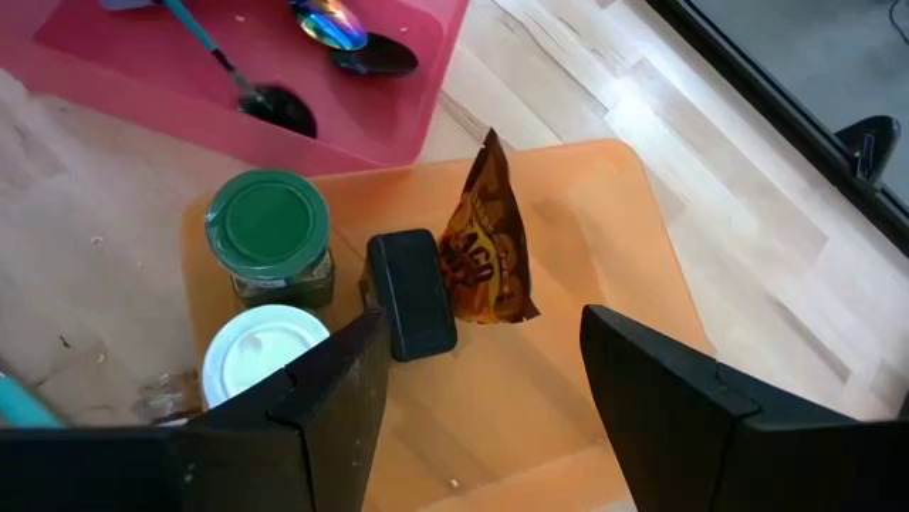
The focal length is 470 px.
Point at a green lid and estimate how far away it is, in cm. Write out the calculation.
Pixel: (269, 228)
Opposite edges: (207, 229), (329, 219)
Size in the image = sqrt((329 - 207)^2 + (229 - 219)^2) = 122 px
True size: about 4.4 cm
Distance from the camera = focal length * true size / size in the image = 470 * 4.4 / 122 = 17.0 cm
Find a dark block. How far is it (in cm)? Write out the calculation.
Pixel: (412, 293)
Opposite edges: (390, 231), (419, 358)
Size in the image = sqrt((419 - 390)^2 + (358 - 231)^2) = 130 px
True size: about 5.8 cm
Distance from the camera = focal length * true size / size in the image = 470 * 5.8 / 130 = 21.0 cm
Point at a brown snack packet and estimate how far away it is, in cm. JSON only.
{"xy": [483, 249], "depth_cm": 21.7}
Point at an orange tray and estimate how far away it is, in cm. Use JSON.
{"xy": [625, 283], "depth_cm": 32.1}
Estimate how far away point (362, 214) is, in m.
0.280
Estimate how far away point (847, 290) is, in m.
0.384
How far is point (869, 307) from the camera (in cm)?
38.5
